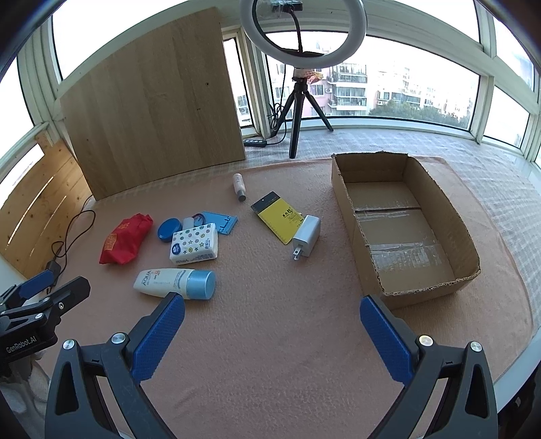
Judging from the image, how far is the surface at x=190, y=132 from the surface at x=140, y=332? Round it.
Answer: Straight line: 49 centimeters.
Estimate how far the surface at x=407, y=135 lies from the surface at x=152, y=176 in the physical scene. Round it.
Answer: Estimated: 79 centimeters.
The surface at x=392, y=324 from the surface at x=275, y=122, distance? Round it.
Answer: Roughly 55 centimeters.
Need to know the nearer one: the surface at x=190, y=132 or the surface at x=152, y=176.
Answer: the surface at x=190, y=132
